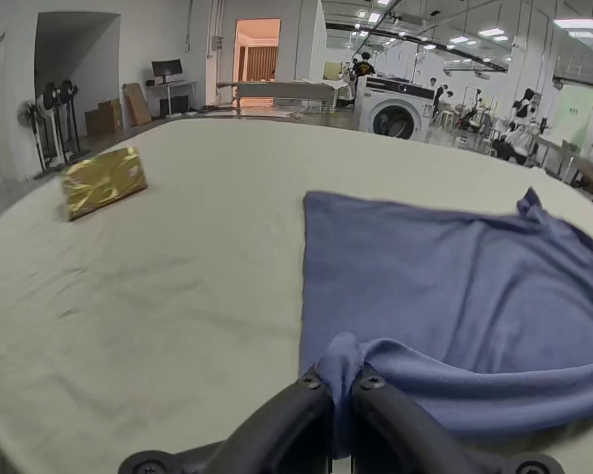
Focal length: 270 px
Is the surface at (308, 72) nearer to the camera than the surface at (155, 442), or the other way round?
surface at (155, 442)

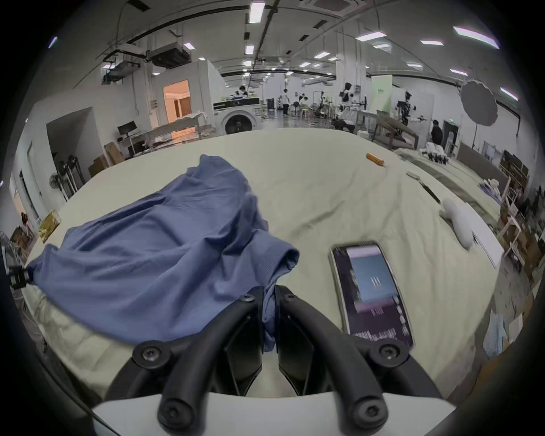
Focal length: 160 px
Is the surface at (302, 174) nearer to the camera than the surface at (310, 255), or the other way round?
surface at (310, 255)

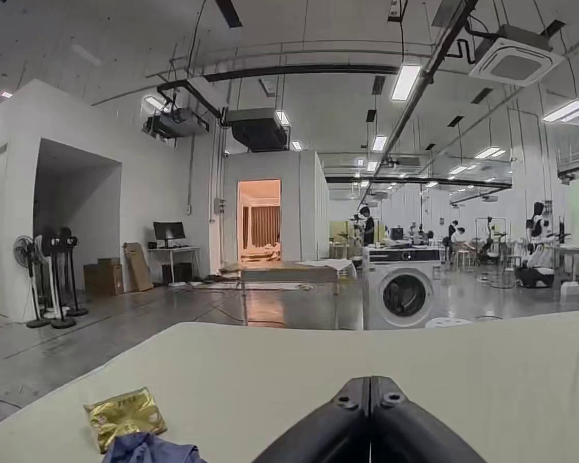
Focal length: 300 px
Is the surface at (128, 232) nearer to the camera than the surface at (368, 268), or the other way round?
surface at (368, 268)

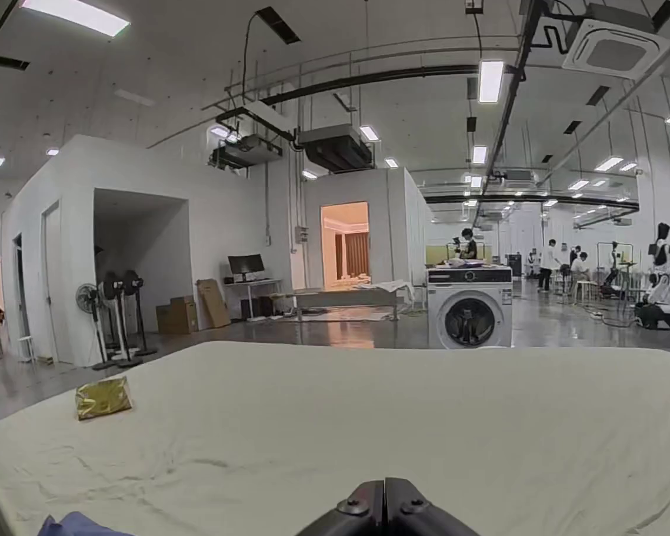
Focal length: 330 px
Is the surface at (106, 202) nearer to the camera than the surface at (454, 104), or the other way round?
surface at (106, 202)

